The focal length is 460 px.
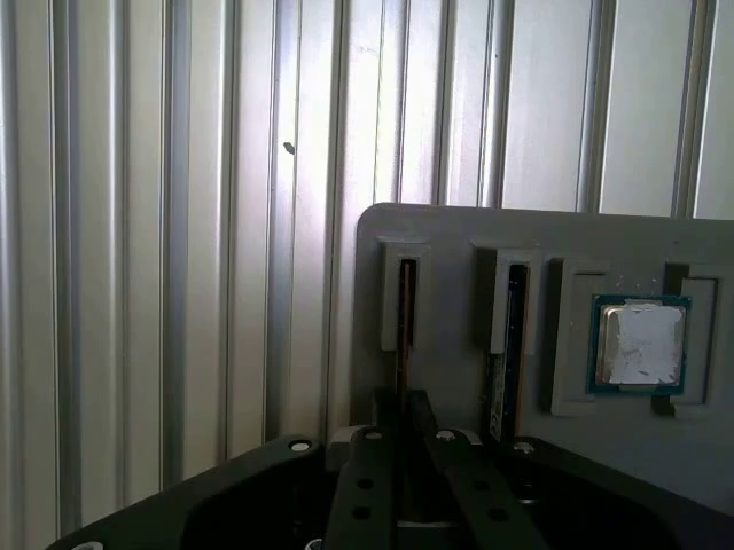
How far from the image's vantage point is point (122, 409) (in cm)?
17.5

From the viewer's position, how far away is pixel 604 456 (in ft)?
0.579

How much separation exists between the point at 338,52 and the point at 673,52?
129 millimetres

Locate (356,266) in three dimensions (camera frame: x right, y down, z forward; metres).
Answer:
(-0.004, -0.005, 0.169)

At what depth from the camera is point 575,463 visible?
0.099 m

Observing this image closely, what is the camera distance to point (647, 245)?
169 millimetres

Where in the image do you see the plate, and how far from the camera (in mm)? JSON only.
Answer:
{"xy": [459, 229], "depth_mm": 165}

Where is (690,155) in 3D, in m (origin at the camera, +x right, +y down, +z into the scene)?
(0.127, -0.049, 0.176)

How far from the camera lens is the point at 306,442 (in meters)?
0.111

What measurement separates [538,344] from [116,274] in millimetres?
162

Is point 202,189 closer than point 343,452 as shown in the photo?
No

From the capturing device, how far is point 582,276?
0.535ft

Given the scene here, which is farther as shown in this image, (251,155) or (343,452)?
(251,155)

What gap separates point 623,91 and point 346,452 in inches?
6.56

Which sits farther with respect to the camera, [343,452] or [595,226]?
[595,226]

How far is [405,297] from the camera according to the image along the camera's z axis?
153 millimetres

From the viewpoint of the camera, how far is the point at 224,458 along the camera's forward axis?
0.587 ft

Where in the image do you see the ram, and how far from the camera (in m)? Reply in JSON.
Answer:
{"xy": [407, 311], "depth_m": 0.155}

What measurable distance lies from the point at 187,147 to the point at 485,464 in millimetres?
147
